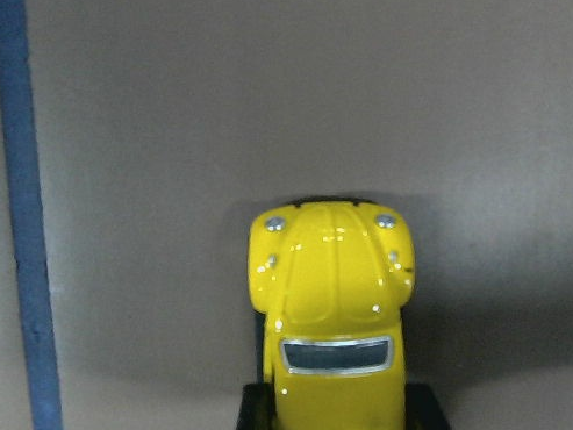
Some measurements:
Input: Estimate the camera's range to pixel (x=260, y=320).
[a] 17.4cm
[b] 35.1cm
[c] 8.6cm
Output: a
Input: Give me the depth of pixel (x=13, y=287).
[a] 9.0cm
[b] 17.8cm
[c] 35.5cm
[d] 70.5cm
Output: b
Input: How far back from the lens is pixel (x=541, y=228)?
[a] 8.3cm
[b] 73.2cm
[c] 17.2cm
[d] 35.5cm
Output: c
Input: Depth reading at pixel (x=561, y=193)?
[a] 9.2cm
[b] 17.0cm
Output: b
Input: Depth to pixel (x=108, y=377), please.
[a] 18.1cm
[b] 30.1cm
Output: a
